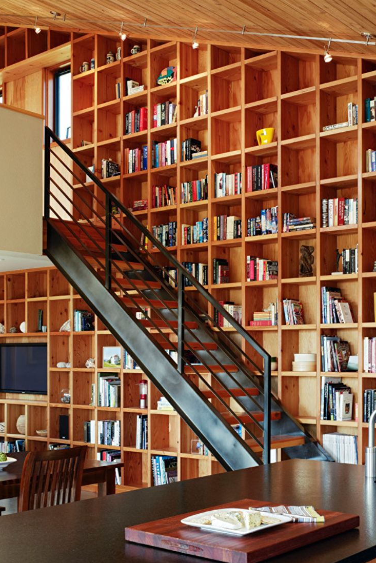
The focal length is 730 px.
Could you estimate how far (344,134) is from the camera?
5.93 meters

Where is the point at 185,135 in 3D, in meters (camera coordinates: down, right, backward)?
(-1.44, -0.02, -7.15)

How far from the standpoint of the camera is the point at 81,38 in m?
8.10

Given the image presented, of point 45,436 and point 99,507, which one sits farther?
point 45,436

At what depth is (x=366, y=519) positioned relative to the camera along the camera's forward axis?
2.06m

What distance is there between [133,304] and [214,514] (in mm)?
5189

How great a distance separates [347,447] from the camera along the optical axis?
18.7 feet

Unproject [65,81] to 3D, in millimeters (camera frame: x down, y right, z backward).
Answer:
(-2420, -1485, -8768)

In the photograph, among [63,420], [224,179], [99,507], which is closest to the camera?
[99,507]

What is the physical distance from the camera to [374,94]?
5.96 m

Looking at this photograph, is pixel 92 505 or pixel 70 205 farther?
pixel 70 205

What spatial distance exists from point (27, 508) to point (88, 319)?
13.1ft

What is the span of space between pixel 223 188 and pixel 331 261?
4.20 feet

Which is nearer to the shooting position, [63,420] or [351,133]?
[351,133]

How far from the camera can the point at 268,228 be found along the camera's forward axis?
6.37 meters

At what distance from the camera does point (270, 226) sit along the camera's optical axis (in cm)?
636

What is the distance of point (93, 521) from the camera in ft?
6.64

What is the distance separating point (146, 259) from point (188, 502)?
516cm

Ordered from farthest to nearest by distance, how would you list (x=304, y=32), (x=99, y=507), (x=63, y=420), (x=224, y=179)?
(x=63, y=420), (x=224, y=179), (x=304, y=32), (x=99, y=507)

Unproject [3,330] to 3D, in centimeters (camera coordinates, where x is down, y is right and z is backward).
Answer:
(60, -225, -887)

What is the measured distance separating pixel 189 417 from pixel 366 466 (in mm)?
2477

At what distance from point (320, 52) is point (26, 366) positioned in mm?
4987

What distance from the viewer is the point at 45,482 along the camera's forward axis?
399cm
